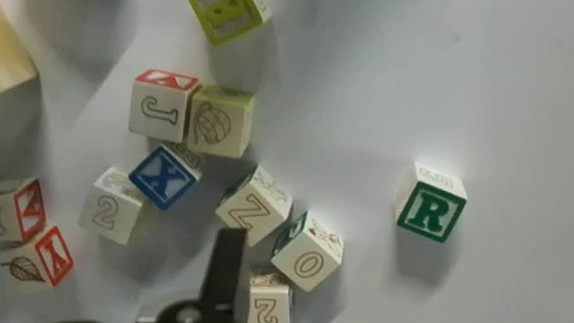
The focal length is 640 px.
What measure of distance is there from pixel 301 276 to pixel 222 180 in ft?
0.249

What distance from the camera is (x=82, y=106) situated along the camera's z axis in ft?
1.269

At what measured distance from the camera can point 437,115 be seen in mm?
359

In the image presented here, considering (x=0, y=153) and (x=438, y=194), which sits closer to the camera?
(x=438, y=194)

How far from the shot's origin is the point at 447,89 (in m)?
0.353

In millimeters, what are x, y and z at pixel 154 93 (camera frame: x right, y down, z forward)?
(-71, -36, 343)

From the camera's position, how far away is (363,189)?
380mm

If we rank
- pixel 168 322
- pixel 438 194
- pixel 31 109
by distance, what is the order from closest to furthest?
pixel 168 322, pixel 438 194, pixel 31 109

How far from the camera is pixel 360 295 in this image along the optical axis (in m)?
0.404

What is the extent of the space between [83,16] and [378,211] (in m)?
0.206

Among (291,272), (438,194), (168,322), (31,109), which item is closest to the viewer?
(168,322)

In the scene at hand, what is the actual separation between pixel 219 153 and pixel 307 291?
0.096 m

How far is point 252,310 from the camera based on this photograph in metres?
0.381

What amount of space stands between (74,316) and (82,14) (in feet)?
0.668

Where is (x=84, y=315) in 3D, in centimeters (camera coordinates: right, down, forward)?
(-13.7, 10.5, 43.5)

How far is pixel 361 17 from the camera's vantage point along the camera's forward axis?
1.137ft

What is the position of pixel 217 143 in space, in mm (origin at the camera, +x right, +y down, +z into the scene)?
(-37, -10, 347)

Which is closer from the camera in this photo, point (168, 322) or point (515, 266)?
point (168, 322)

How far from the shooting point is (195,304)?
11.7 cm

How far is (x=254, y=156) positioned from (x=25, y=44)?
0.488 feet

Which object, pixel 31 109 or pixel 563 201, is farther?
pixel 31 109

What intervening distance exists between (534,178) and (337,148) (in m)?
0.115

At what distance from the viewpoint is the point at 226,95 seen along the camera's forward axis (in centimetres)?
35.3
